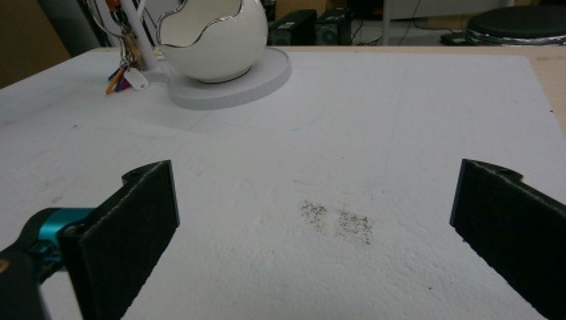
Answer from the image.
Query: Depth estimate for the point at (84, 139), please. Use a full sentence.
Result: The camera is separated from the point at (84, 139) by 33.0 cm.
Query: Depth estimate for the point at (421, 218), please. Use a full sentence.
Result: The camera is separated from the point at (421, 218) by 18.5 cm.
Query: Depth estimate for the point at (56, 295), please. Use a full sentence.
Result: The camera is separated from the point at (56, 295) by 18.1 cm.
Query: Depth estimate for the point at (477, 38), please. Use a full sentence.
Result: The camera is separated from the point at (477, 38) by 92.2 cm.
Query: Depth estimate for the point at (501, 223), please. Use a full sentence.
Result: The camera is separated from the point at (501, 223) by 7.2 cm.
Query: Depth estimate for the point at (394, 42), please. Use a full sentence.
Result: The camera is separated from the point at (394, 42) by 203.7 cm.
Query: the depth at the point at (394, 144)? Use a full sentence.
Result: The camera depth at the point at (394, 144) is 24.3 cm.
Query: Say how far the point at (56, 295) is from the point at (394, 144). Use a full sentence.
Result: As the crow flies, the point at (56, 295) to the point at (394, 144) is 26.3 cm.
